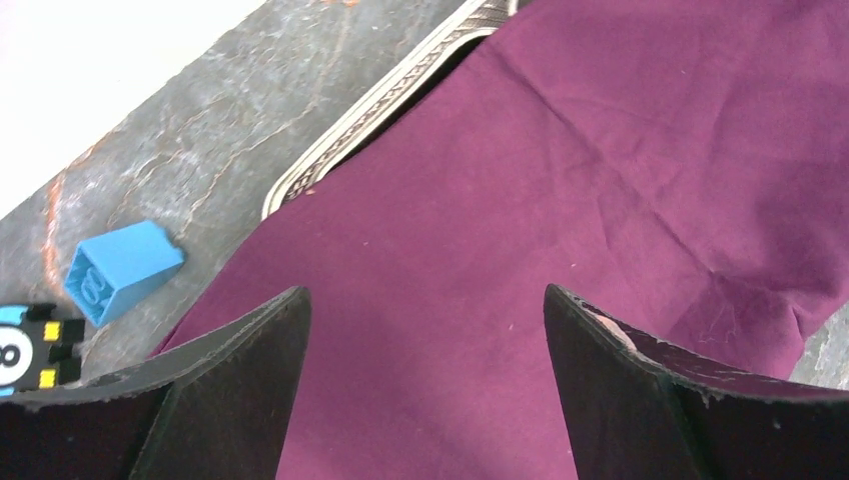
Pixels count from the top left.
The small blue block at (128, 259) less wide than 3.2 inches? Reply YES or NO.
YES
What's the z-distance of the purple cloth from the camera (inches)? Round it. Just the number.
10
